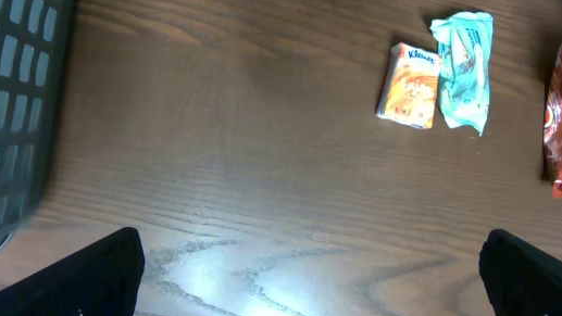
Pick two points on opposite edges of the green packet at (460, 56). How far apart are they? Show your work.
Real size ≈ 11.1 cm
Edges: (457, 126), (462, 12)
Apparent size = √((462 − 457)² + (126 − 12)²) = 114 px
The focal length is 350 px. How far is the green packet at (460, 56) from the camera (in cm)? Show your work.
Distance = focal length × real size / apparent size = 350 × 11.1 / 114 = 34.1 cm
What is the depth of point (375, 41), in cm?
36.5
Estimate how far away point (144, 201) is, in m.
0.33
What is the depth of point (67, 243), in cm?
31.5
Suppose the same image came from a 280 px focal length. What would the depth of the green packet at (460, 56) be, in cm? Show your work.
Distance = focal length × real size / apparent size = 280 × 11.1 / 114 = 27.3 cm
